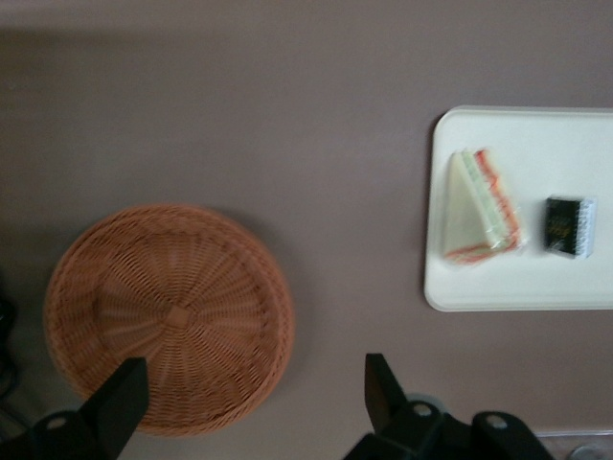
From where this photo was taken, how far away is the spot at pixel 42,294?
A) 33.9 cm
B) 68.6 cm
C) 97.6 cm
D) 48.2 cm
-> D
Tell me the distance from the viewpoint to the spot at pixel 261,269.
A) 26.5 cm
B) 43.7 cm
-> B
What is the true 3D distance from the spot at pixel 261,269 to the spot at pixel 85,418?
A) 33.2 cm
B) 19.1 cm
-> A
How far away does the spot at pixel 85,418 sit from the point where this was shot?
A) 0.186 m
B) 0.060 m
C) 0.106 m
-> C
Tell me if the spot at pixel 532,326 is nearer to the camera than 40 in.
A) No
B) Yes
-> B
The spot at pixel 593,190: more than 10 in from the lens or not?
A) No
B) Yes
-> B
